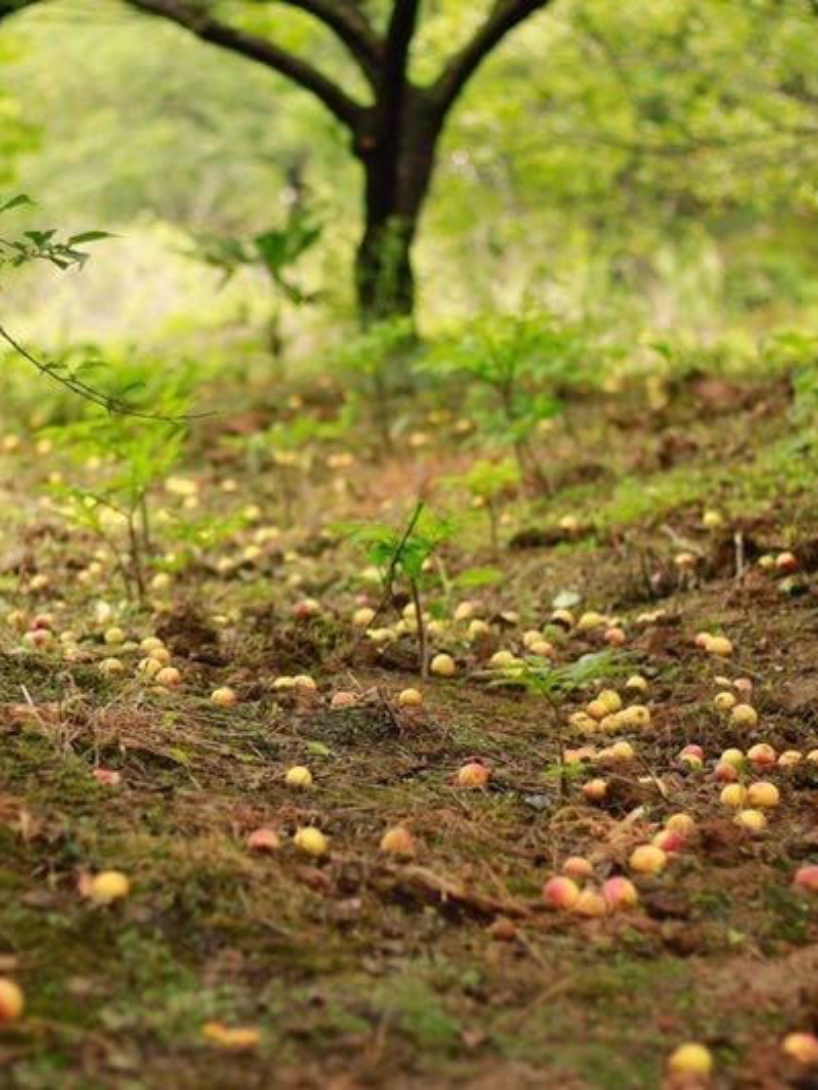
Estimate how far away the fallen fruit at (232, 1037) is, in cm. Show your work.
Opposite edges: (201, 1032), (262, 1040)
Actual size ≈ 9.3 cm
Apparent size = √((262 - 201)² + (1040 - 1032)²) = 62 px
Focal length ≈ 1370 px
Depth = focal length × actual size / apparent size = 1370 × 9.3 / 62 = 205.5 cm
